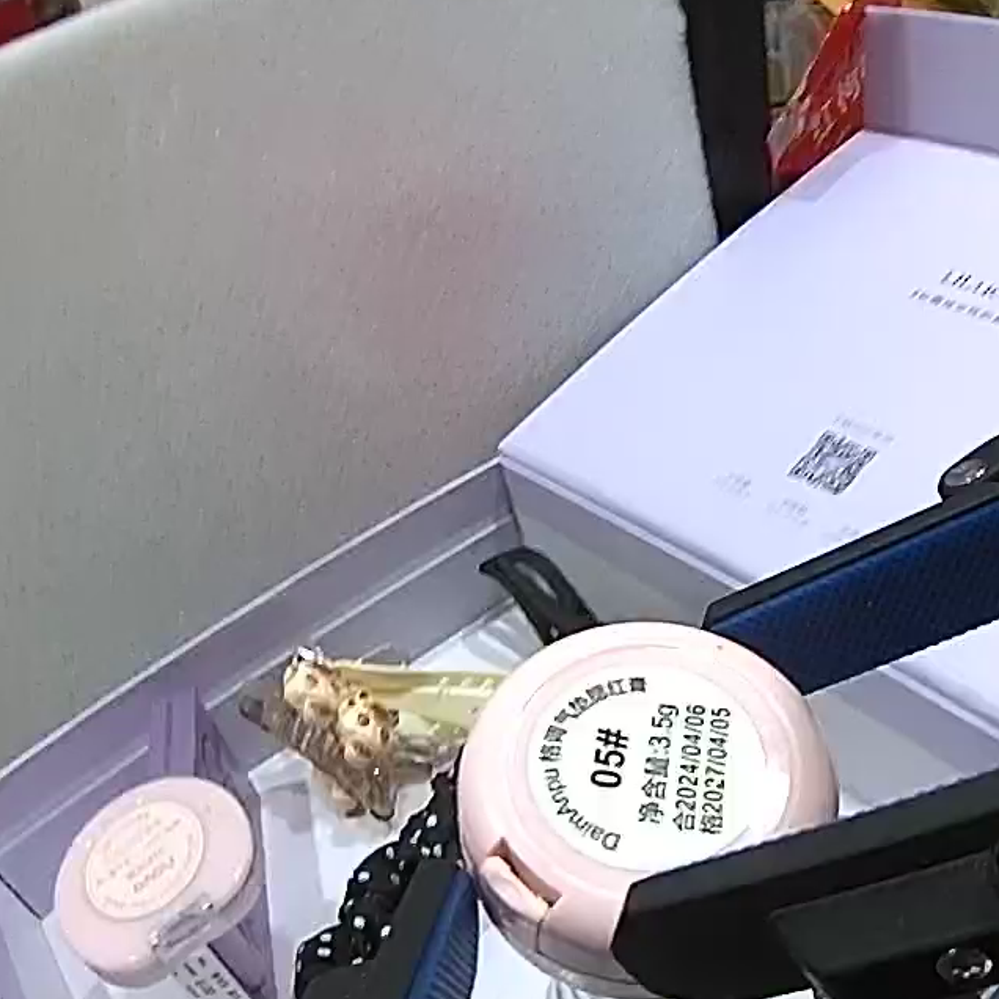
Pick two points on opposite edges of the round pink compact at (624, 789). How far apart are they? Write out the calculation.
Actual span ≈ 4.7 cm
Edge pixels: (491, 914), (762, 661)
Apparent span = √((762 − 491)² + (914 − 661)²) = 371 px
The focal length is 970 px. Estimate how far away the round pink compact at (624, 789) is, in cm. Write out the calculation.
Depth = focal length × actual span ÷ apparent span = 970 × 4.7 ÷ 371 = 12.3 cm
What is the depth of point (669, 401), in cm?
30.0
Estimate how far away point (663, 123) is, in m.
0.312
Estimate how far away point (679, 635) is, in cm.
12.8
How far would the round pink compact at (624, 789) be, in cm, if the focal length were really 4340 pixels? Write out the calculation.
Depth = focal length × actual span ÷ apparent span = 4340 × 4.7 ÷ 371 = 55.0 cm
